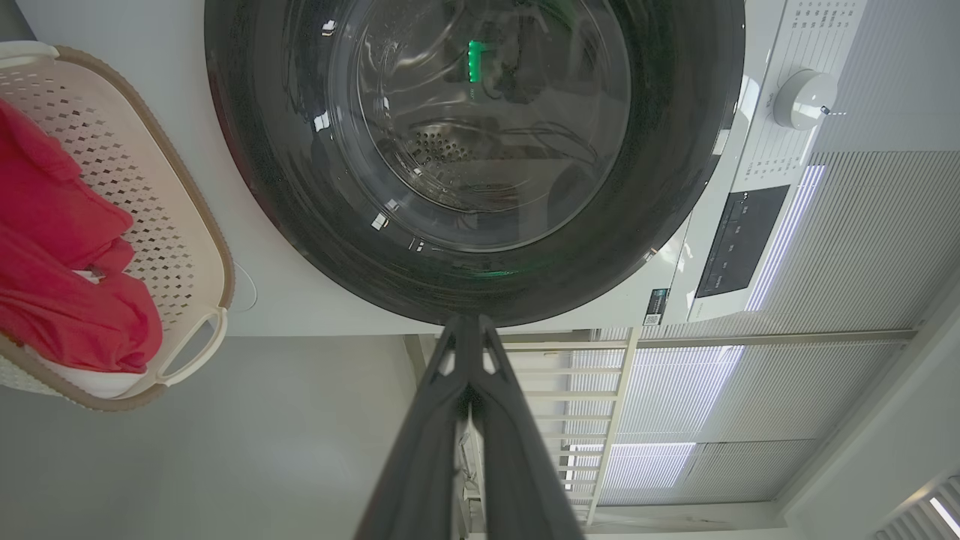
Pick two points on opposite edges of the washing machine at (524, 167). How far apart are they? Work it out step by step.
Physical span ≈ 62.3 cm
Edges: (237, 167), (806, 167)
Span in pixels = 806 - 237 = 569 px
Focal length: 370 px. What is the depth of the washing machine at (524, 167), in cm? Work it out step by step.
Distance = focal length · physical span / span in pixels = 370 · 62.3 / 569 = 40.5 cm
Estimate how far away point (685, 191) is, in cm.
36.3
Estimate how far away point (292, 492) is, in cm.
79.7
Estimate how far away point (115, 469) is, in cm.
43.0
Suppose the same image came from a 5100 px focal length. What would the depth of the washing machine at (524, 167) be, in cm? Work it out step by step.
Distance = focal length · physical span / span in pixels = 5100 · 62.3 / 569 = 558.4 cm
